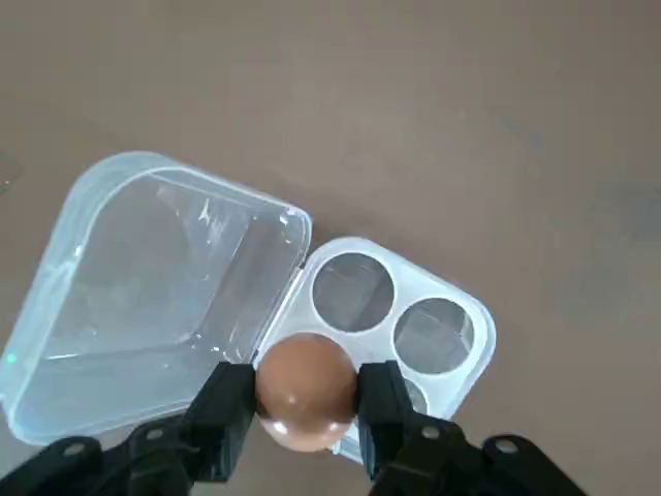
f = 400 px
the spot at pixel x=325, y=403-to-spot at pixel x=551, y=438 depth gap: 11.5 cm
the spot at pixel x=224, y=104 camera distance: 21.7 cm
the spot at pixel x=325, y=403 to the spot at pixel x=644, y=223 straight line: 21.0 cm
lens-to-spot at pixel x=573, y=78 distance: 21.1 cm
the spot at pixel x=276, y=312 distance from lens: 20.1 cm
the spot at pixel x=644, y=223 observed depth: 22.1 cm
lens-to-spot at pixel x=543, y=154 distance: 21.7 cm
